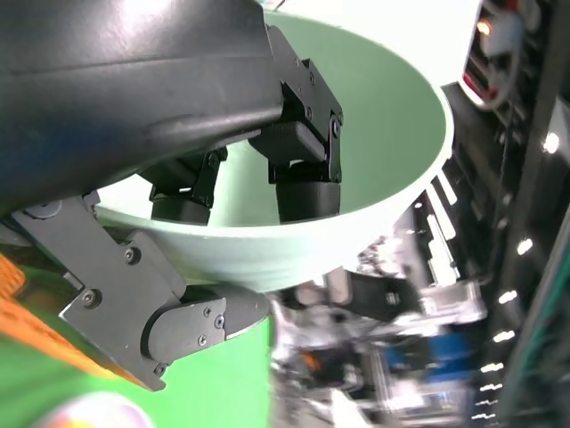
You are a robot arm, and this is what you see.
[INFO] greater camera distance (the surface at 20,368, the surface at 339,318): the surface at 339,318
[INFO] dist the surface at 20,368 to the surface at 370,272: 6.9 ft
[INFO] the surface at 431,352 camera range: 9.3 ft
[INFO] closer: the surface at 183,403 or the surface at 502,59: the surface at 183,403
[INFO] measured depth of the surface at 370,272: 7.4 ft
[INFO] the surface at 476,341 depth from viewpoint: 16.5 ft
